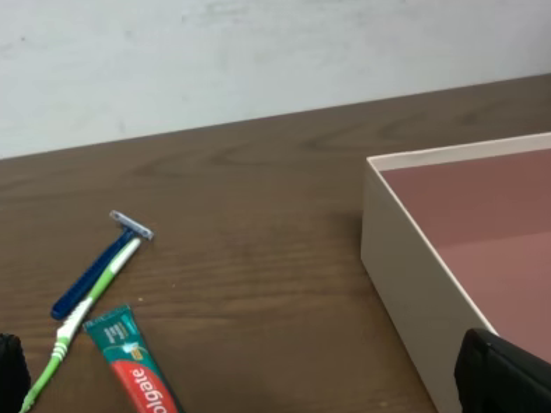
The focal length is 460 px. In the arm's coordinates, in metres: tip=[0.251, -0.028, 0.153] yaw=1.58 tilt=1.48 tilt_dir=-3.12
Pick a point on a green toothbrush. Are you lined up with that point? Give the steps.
Green toothbrush: pixel (69, 326)
Where the gripper would land if lowered straight down: below the image
Gap right in the image ~ -0.129 m
Gap up in the image ~ 0.161 m
Image right, in the arm's axes = (cos(yaw), sin(yaw)) = (cos(1.58), sin(1.58)) = (-0.009, 1.000)
Image up, in the arm's axes = (-sin(yaw), cos(yaw)) = (-1.000, -0.009)
Move = gap right * image right + gap up * image up = -0.129 * (-0.009, 1.000) + 0.161 * (-1.000, -0.009) = (-0.160, -0.130) m
Goal = tip + move = (0.251, -0.028) + (-0.160, -0.130) = (0.091, -0.158) m
Length of the move = sqrt((-0.160)**2 + (-0.130)**2) = 0.206 m
Lined up (within 0.02 m)? 0.206 >= 0.02, so no
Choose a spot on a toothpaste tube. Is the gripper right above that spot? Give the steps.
Toothpaste tube: pixel (112, 331)
Where the gripper would land if lowered straight down: below the image
Gap right in the image ~ -0.096 m
Gap up in the image ~ 0.154 m
Image right, in the arm's axes = (cos(yaw), sin(yaw)) = (cos(1.58), sin(1.58)) = (-0.009, 1.000)
Image up, in the arm's axes = (-sin(yaw), cos(yaw)) = (-1.000, -0.009)
Move = gap right * image right + gap up * image up = -0.096 * (-0.009, 1.000) + 0.154 * (-1.000, -0.009) = (-0.153, -0.097) m
Goal = tip + move = (0.251, -0.028) + (-0.153, -0.097) = (0.098, -0.125) m
Length of the move = sqrt((-0.153)**2 + (-0.097)**2) = 0.181 m
Lined up (within 0.02 m)? 0.181 >= 0.02, so no
